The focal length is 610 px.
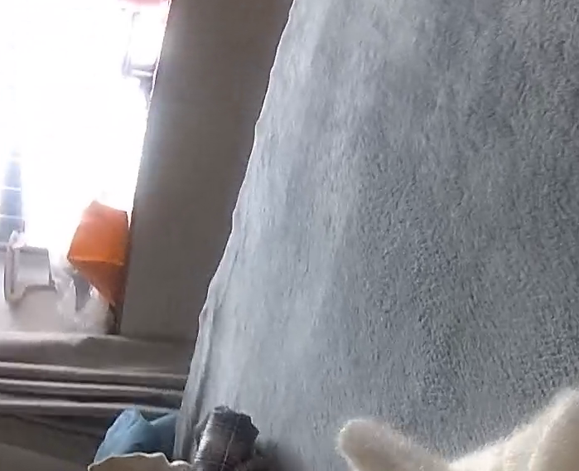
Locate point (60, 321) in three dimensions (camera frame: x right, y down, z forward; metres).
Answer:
(-0.703, 0.244, 1.805)

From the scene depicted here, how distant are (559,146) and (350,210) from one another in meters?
0.189

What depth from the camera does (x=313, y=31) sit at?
0.524m

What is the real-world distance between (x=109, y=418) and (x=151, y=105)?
2.657 feet

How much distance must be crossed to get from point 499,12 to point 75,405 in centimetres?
152.4

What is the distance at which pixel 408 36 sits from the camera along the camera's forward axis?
31.3 cm

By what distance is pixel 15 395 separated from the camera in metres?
1.514

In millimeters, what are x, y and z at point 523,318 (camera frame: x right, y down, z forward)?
(74, 24, 185)

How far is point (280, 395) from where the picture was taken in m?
0.444

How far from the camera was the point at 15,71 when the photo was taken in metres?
2.009

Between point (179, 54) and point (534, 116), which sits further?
point (179, 54)

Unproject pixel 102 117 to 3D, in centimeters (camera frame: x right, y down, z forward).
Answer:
(-66.1, -44.2, 213.8)

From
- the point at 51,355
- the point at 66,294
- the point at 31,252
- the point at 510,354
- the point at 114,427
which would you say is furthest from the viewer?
the point at 31,252

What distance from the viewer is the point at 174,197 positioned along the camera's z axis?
1534 millimetres

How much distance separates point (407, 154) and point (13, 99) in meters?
2.108

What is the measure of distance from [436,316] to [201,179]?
1.307m

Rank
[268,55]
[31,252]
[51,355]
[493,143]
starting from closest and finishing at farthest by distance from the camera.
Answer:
[493,143], [268,55], [51,355], [31,252]

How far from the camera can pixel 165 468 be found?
479 mm

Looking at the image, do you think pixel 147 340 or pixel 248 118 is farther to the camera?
pixel 147 340

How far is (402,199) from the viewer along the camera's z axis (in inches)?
11.52

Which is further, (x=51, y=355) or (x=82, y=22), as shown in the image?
(x=82, y=22)

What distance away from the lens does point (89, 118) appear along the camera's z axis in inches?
84.13

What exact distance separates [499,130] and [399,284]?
0.302 ft
